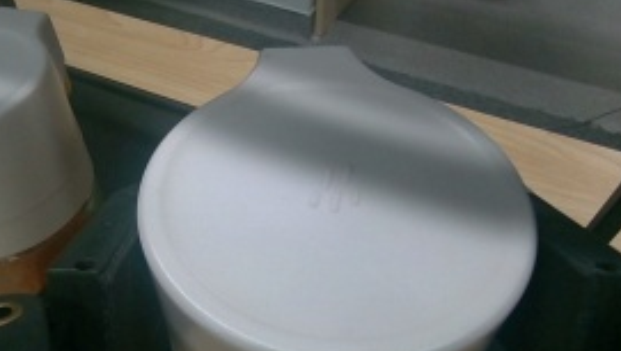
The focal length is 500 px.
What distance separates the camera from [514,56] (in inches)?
65.88

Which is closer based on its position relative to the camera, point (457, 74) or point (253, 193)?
point (253, 193)

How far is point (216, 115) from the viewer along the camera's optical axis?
0.256 ft

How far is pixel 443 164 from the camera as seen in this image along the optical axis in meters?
0.073

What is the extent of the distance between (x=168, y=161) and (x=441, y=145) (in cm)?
4.0

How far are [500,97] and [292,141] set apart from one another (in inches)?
60.93

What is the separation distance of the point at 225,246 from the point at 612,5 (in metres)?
2.325

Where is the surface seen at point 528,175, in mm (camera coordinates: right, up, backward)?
(146, 0, -348)

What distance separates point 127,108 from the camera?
332mm

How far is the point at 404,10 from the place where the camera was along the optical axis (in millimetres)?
1874

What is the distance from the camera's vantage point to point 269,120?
0.077 meters

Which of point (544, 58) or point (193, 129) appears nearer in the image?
point (193, 129)

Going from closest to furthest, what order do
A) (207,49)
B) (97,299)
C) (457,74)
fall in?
1. (97,299)
2. (207,49)
3. (457,74)

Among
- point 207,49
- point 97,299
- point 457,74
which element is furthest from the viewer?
point 457,74

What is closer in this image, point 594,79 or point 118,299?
point 118,299

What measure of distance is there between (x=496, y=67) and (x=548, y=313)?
1.680m

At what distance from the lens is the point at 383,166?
0.072m

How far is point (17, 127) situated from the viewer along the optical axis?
13.1 cm

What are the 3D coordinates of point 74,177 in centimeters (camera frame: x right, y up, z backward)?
(-7.7, -0.1, -15.7)

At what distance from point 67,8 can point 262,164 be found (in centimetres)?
48.2

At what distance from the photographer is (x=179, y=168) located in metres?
0.070

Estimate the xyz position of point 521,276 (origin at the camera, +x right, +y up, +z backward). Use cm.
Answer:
(2.5, -1.2, -6.2)
